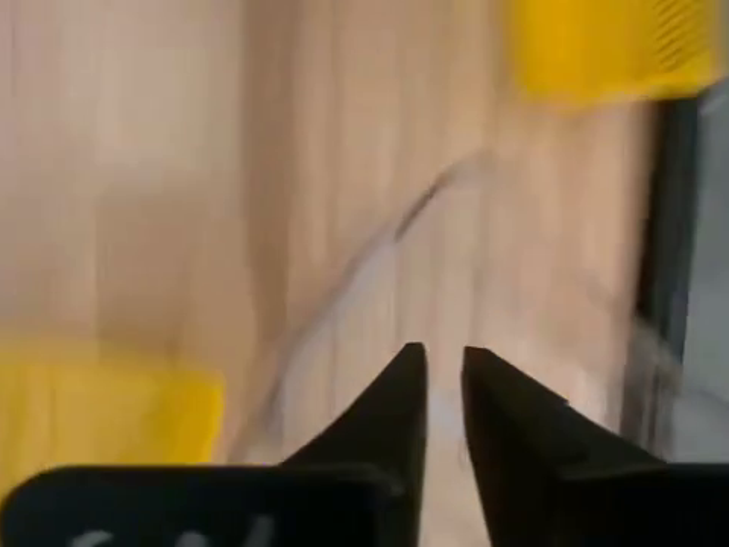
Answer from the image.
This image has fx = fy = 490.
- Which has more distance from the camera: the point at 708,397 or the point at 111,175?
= point at 708,397
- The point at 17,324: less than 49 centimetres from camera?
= Yes
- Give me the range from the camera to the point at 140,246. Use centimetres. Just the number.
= 26.2
